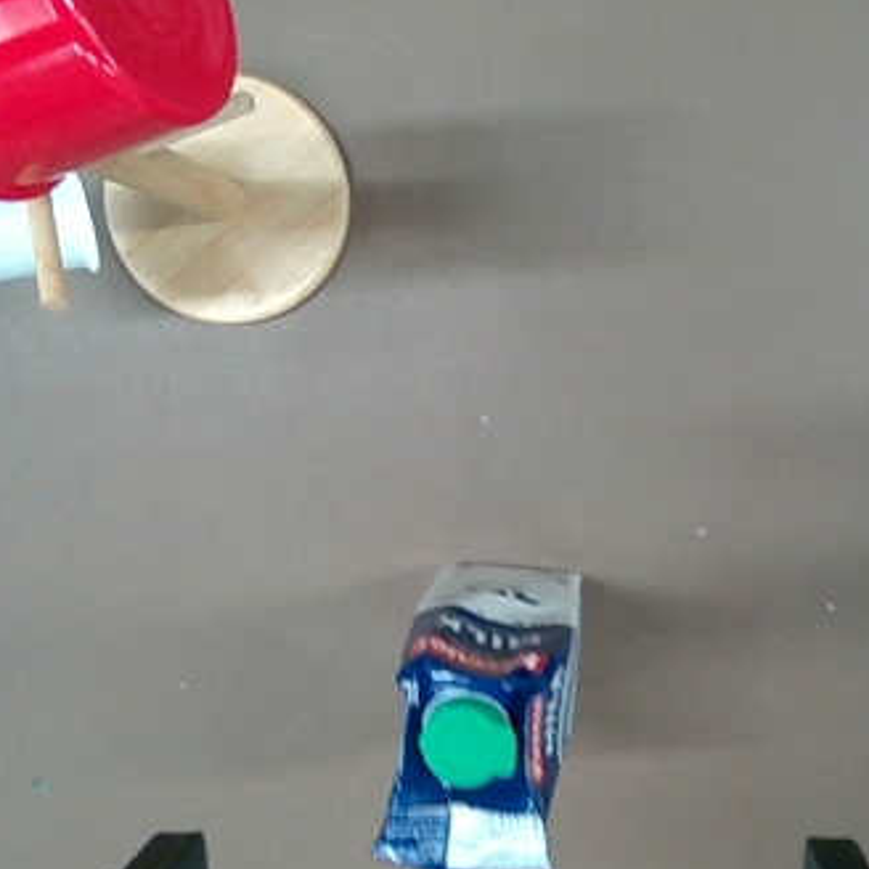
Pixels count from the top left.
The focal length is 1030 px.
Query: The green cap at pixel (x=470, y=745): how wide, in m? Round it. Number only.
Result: 0.04
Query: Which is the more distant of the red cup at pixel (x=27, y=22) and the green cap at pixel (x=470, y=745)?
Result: green cap
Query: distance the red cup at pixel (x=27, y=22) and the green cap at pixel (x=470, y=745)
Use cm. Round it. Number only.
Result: 26
